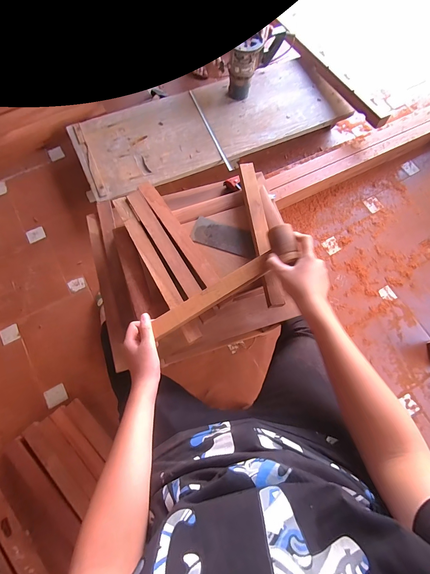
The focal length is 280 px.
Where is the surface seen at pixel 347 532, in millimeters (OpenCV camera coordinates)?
(113, 210, 238)

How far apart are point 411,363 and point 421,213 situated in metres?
0.715

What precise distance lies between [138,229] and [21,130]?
123.1 centimetres

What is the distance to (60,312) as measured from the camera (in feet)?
3.765

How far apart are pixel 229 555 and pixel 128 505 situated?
0.528 feet

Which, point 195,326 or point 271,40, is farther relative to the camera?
point 271,40

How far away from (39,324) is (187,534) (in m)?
1.111

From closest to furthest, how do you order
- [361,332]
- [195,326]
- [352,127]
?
1. [195,326]
2. [361,332]
3. [352,127]

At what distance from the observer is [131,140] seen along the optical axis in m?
1.276

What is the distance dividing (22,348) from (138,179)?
2.723ft

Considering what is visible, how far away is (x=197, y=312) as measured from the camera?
0.523 meters

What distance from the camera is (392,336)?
3.714 feet

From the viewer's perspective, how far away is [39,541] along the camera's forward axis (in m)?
0.884

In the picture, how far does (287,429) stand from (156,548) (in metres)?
0.219

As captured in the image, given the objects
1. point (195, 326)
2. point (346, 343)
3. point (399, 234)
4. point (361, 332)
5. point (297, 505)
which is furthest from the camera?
point (399, 234)

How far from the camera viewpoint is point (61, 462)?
0.948m

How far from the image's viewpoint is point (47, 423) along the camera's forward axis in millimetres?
985

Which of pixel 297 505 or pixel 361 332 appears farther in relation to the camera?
pixel 361 332

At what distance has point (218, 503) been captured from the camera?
274 millimetres

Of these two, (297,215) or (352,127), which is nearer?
(297,215)

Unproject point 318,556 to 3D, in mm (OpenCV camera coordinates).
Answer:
(87, 226, 234)

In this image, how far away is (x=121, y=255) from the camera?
2.031ft

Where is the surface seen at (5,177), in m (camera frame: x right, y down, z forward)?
(-1.027, -0.536, 1.362)
